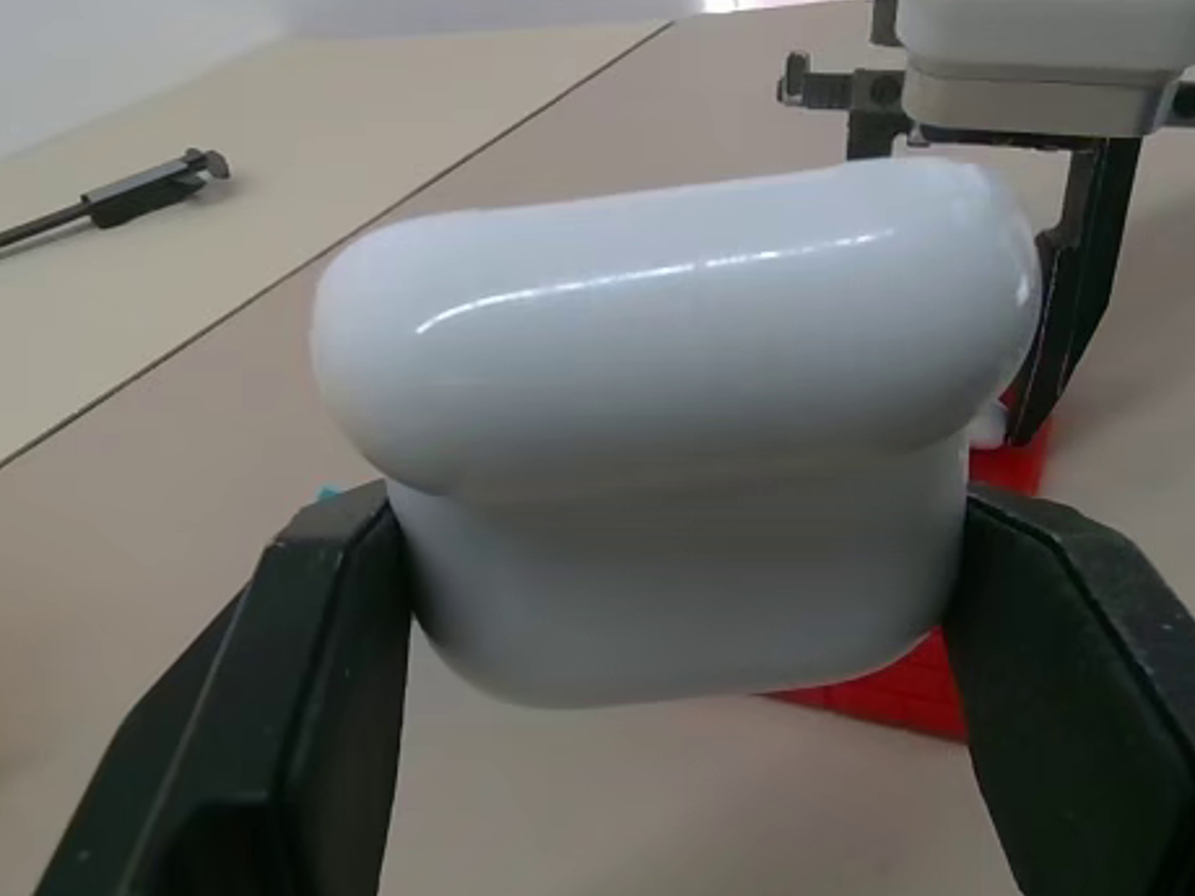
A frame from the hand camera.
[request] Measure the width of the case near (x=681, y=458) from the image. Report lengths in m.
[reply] 0.043 metres.
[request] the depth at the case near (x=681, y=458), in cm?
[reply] 7.1 centimetres.
